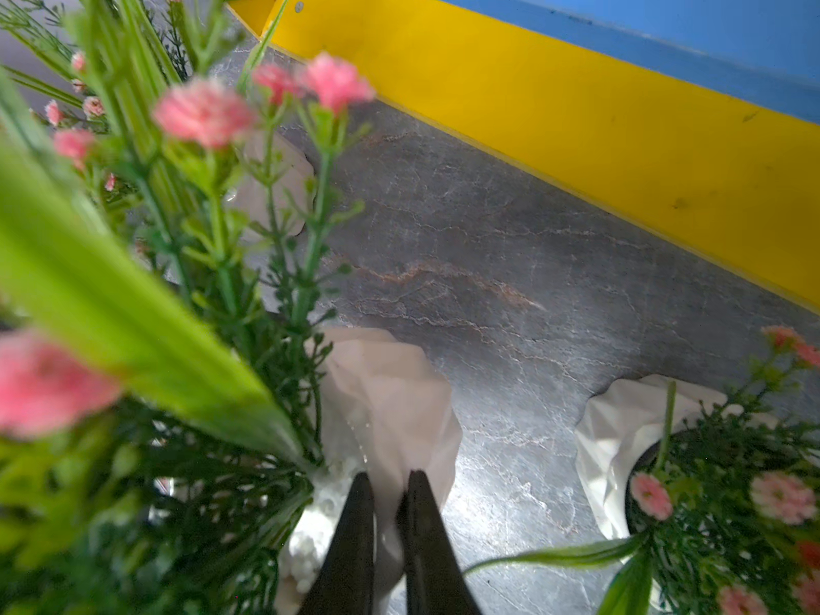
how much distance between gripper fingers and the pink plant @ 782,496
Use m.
That's about 0.094 m.
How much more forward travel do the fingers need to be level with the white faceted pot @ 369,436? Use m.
Approx. 0.010 m.
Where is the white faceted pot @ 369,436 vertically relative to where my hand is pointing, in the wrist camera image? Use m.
Moving 0.010 m up aligns it.
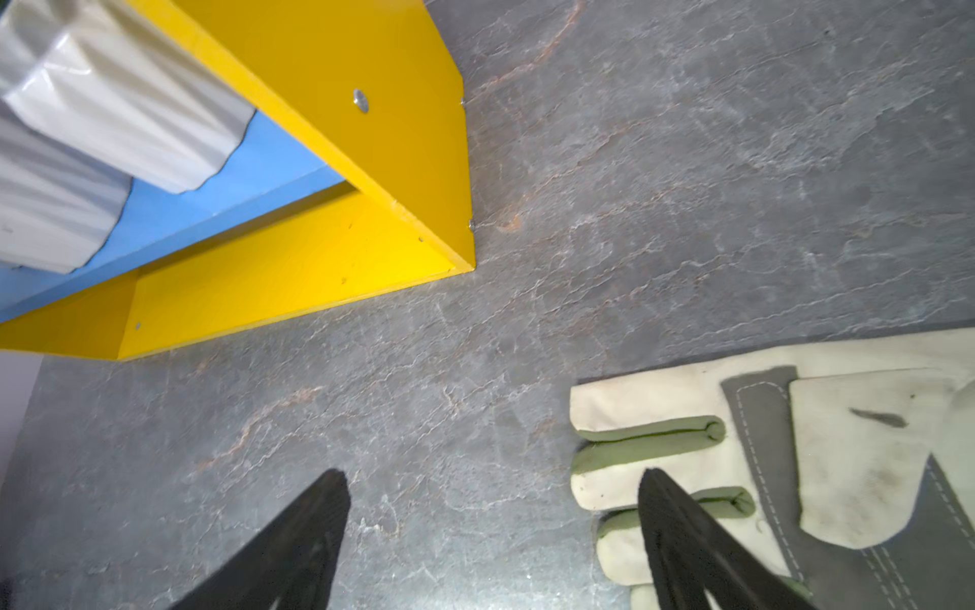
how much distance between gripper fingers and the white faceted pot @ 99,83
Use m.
That's about 0.222 m.
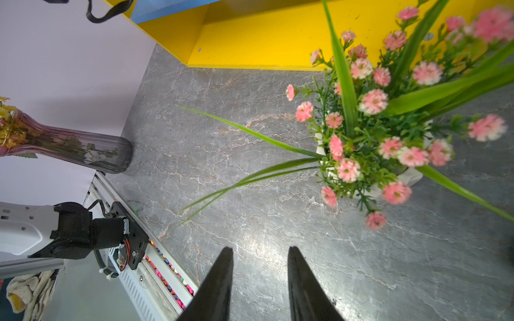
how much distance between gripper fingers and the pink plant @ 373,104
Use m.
That's about 0.093 m.
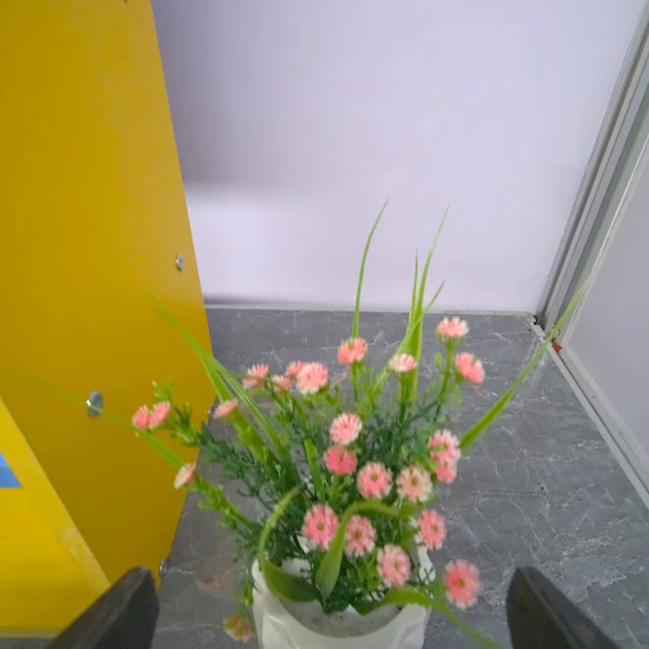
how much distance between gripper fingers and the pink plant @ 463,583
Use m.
That's about 0.040 m.
